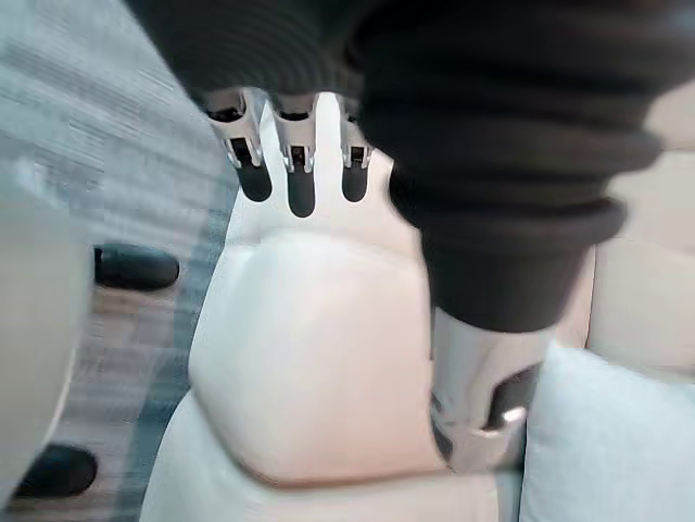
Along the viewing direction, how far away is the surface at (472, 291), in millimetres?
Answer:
It's roughly 69mm from the lens.
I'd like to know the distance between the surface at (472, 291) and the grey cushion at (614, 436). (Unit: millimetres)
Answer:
~430mm
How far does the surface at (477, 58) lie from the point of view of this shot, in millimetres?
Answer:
Its depth is about 51mm.
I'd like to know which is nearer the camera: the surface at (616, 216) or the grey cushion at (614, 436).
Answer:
The nearer one is the surface at (616, 216).
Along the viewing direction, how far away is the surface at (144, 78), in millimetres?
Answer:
Maybe 543mm.
